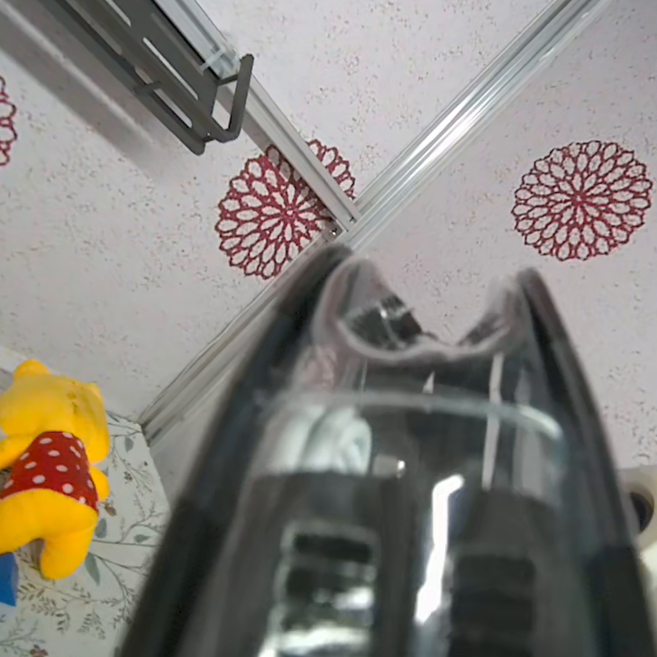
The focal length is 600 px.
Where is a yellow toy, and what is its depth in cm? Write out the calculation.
Position in the image: (50, 439)
Edges: (13, 551), (76, 381)
Size in the image = sqrt((76 - 13)^2 + (551 - 381)^2) = 181 px
Physical size: about 16.5 cm
Depth = focal length * physical size / size in the image = 600 * 16.5 / 181 = 54.7 cm
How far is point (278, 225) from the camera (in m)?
0.83
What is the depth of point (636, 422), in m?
0.65
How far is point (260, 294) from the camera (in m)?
0.88
